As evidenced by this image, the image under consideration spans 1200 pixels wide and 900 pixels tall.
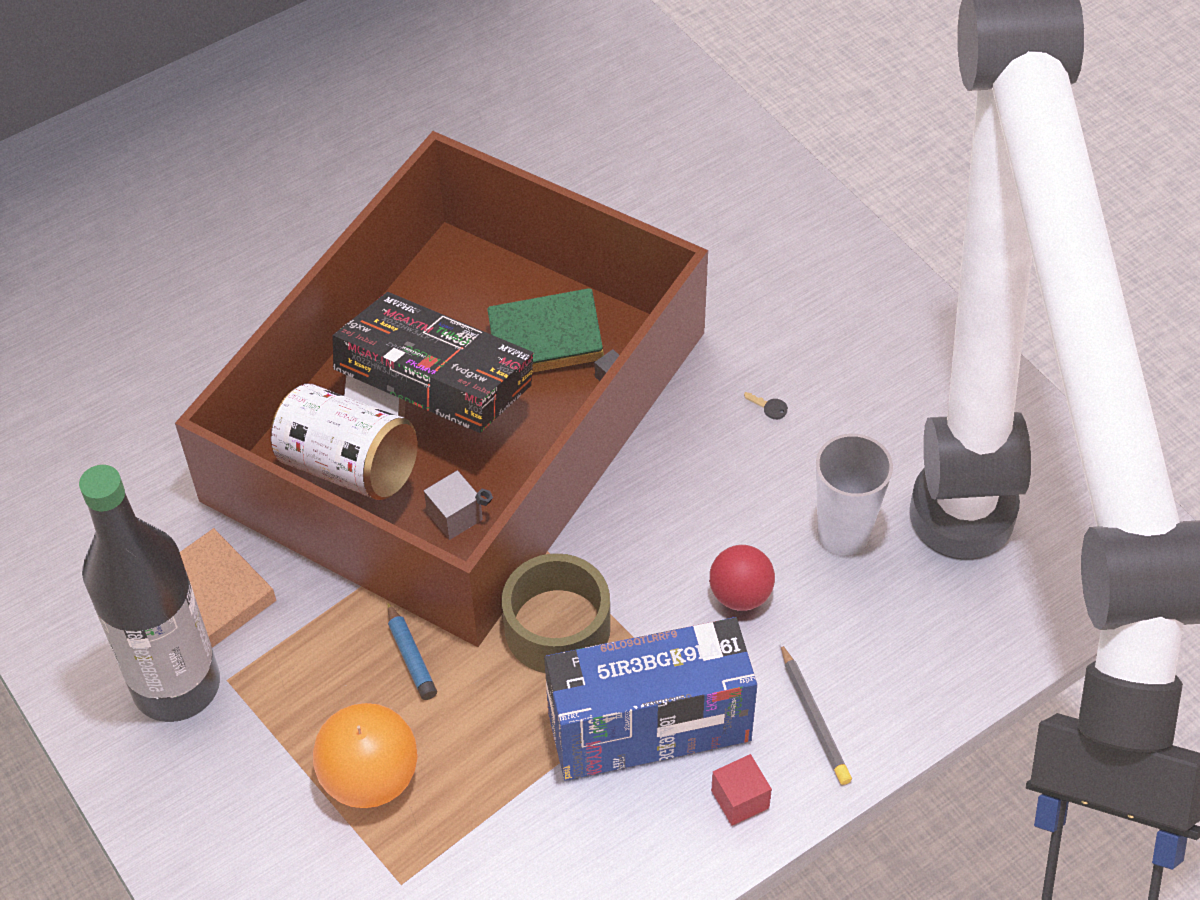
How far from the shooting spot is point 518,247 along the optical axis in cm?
197.7

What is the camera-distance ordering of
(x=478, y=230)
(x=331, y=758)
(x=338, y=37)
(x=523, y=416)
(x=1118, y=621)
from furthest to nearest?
(x=338, y=37), (x=478, y=230), (x=523, y=416), (x=331, y=758), (x=1118, y=621)

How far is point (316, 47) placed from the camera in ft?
7.104

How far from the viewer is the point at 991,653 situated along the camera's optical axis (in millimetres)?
1724

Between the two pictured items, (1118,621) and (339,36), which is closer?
(1118,621)

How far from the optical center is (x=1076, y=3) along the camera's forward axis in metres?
1.464

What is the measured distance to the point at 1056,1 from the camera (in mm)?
1465

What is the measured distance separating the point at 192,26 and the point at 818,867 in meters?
1.203

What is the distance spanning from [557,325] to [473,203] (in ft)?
0.549

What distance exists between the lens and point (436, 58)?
2.153 m

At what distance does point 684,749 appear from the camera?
1662 mm

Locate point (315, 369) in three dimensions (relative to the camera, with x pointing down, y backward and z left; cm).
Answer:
(-7.6, -190.0, 26.8)

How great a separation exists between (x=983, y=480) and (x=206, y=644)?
0.662 m

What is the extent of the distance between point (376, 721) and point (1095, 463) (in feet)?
1.965

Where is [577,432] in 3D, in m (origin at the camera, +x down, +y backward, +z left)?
(-0.015, -1.726, 0.019)

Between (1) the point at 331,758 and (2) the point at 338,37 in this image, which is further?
(2) the point at 338,37

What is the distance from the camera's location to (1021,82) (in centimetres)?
145.9
